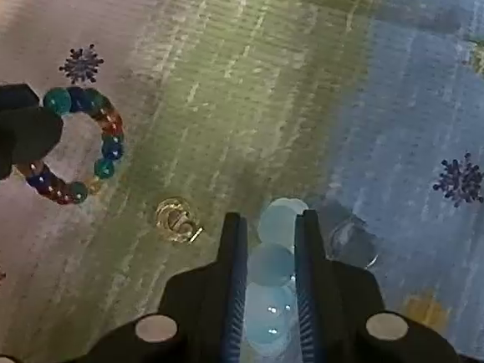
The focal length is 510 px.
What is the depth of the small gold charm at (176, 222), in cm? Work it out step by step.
Physical size: about 2.2 cm
Opposite edges: (163, 200), (189, 244)
Size in the image = sqrt((189 - 163)^2 + (244 - 200)^2) = 51 px
Distance = focal length * physical size / size in the image = 510 * 2.2 / 51 = 22.0 cm
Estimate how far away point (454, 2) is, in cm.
23.8
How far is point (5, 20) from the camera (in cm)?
27.0
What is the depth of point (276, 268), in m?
0.130
